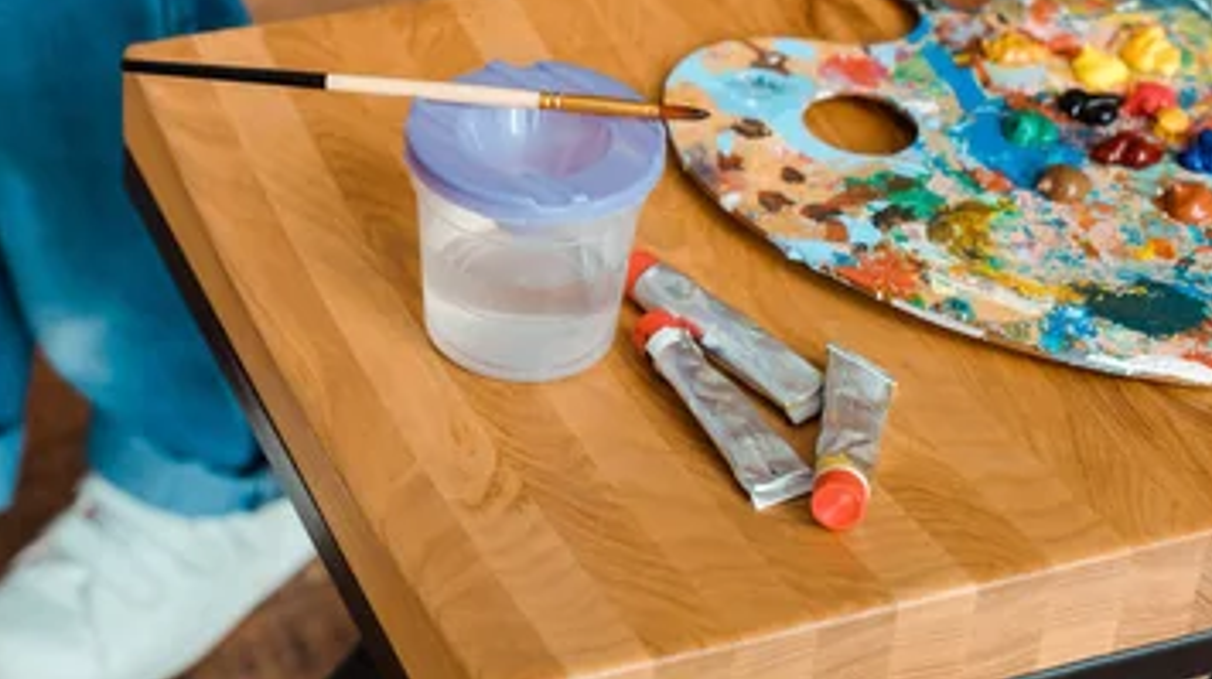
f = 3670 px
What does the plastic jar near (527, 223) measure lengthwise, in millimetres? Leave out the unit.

99

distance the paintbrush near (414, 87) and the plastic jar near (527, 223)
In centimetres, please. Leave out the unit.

6.3

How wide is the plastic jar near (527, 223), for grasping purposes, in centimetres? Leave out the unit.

6.7

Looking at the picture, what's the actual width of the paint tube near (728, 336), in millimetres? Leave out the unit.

17

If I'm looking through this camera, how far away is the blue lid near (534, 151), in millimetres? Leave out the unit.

1194

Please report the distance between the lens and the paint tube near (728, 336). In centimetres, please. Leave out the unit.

117.1

